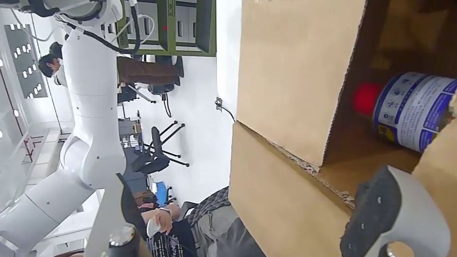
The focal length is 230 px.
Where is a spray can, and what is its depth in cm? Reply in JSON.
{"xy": [410, 110], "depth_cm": 18.5}
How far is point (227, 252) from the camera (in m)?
0.91
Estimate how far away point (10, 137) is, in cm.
492.2
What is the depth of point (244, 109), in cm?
24.9
